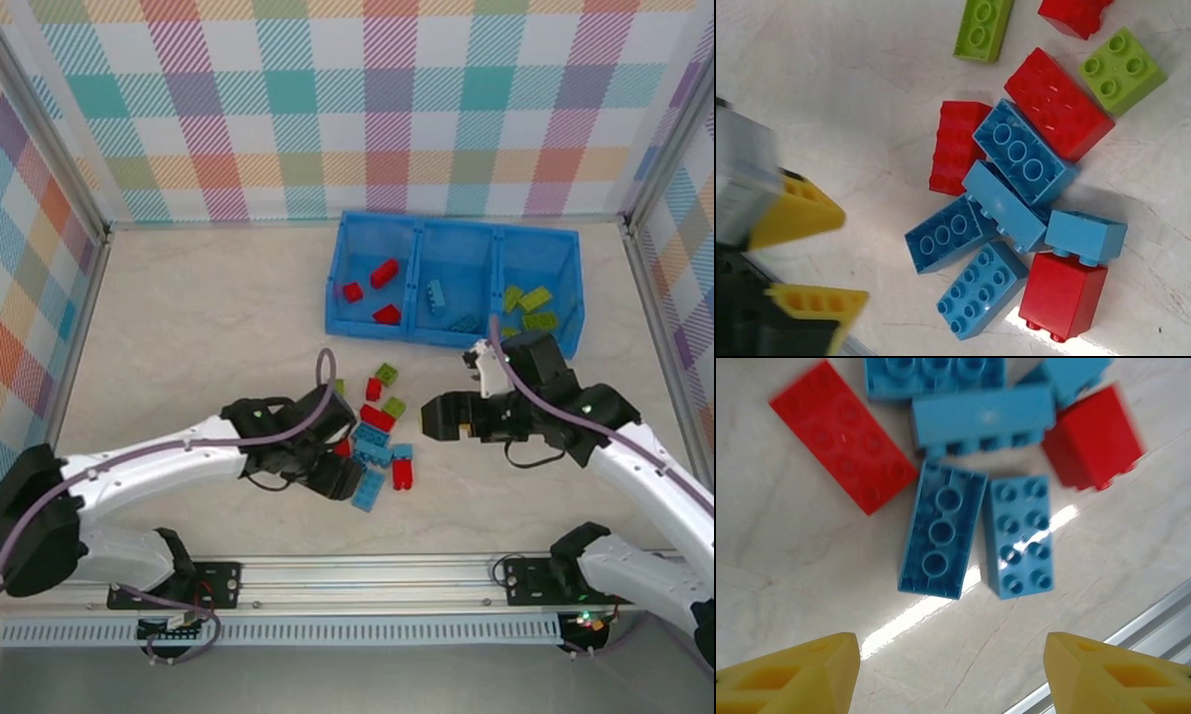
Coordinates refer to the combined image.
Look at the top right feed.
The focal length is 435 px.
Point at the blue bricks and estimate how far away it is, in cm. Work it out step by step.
Position in the image: (981, 290)
Opposite edges: (961, 273), (1002, 309)
Size in pixels = sqrt((1002 - 961)^2 + (309 - 273)^2) = 55 px
Real size: about 3.5 cm
Depth = focal length * real size / size in pixels = 435 * 3.5 / 55 = 27.7 cm
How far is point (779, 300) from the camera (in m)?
0.20
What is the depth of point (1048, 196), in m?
0.26
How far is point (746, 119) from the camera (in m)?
0.18
